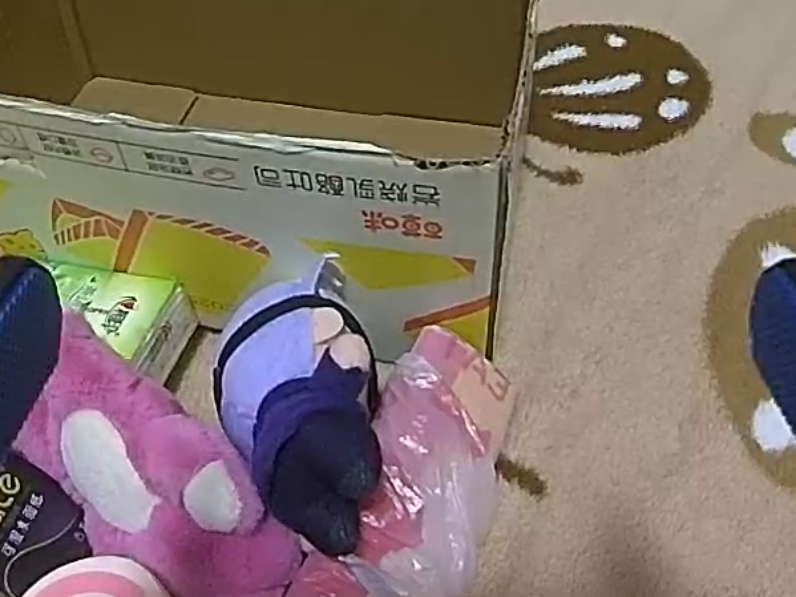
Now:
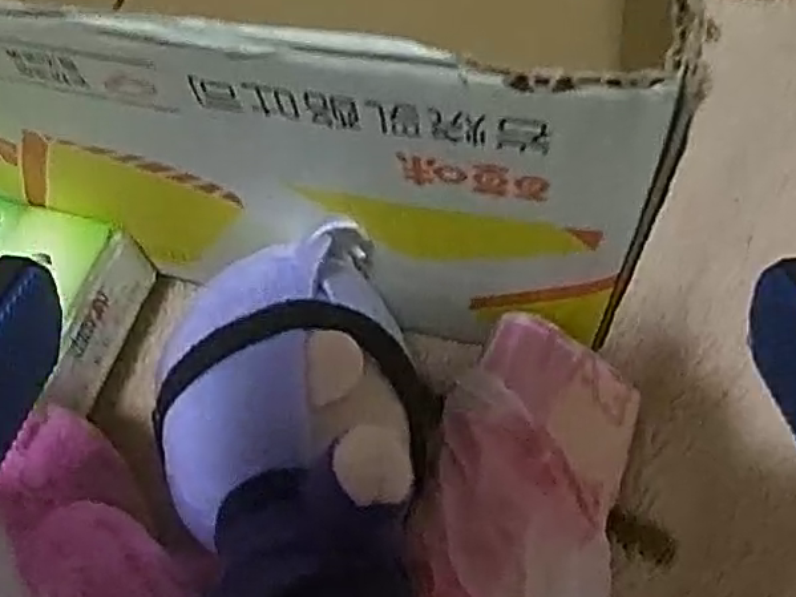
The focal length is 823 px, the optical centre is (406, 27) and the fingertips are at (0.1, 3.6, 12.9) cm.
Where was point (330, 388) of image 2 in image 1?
[325, 334]
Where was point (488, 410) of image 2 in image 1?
[415, 373]
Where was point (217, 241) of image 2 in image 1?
[246, 288]
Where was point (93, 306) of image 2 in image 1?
[161, 332]
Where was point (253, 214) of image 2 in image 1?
[275, 262]
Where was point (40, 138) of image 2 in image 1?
[144, 215]
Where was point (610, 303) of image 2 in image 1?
[491, 322]
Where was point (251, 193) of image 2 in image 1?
[276, 245]
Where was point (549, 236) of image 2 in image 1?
[445, 265]
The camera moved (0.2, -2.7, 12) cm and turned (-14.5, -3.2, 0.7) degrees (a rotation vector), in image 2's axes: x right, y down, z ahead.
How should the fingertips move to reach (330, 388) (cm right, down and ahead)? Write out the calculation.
Same point in image 1: (325, 334)
Lens distortion: large, but it mostly cancels out here
Corrected for the turn = (325, 334) rotated by (14.5, 3.2, -0.7) degrees = (377, 113)
Shift in y = 113 - 388 = -275 px
Pixels from centre = 113 - 27 = 86 px
Depth = (focal length × move down - pixels from centre × move ahead) / shift = (823 × (-2.7) - 86 × 12) / (-275) = (-2222.1 - 1032) / (-275) = -3254.1 / (-275) = 11.8 cm
Right of the camera ≈ -1.2 cm
Down from the camera ≈ 5.6 cm
From the fingertips = (right, down, depth) - fingertips = (-1.2, 5.6, 11.8) - (0.1, 3.6, 12.9) = (-1.3, 2.0, -1.1) cm
Is that point where the fingertips would close? maybe
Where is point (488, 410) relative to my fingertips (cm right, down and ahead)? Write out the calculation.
Same point in image 1: (415, 373)
Lens distortion: large, but it mostly cancels out here
Corrected for the turn = (415, 373) rotated by (14.5, 3.2, -0.7) degrees = (462, 147)
Shift in y = 147 - 410 = -263 px
Pixels from centre = 147 - 27 = 120 px
Depth = (focal length × move down - pixels from centre × move ahead) / shift = (823 × (-2.7) - 120 × 12) / (-263) = (-2222.1 - 1440) / (-263) = -3662.1 / (-263) = 13.9 cm
Right of the camera ≈ 1.5 cm
Down from the camera ≈ 7.0 cm
From the fingertips = (right, down, depth) - fingertips = (1.5, 7.0, 13.9) - (0.1, 3.6, 12.9) = (1.4, 3.4, 1.0) cm
Is that point where the fingertips would close? no
